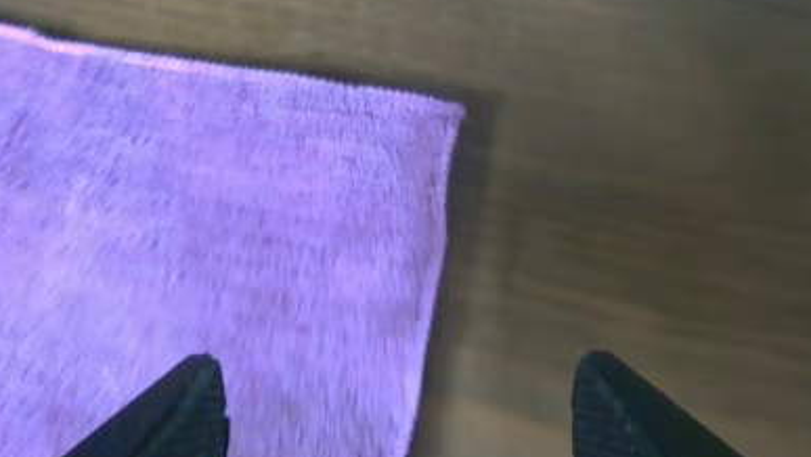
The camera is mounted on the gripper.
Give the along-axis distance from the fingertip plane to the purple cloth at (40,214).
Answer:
Around 11.2 centimetres
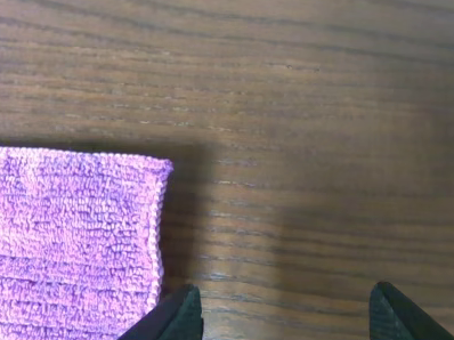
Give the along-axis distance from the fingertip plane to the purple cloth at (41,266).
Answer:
Around 3.8 centimetres
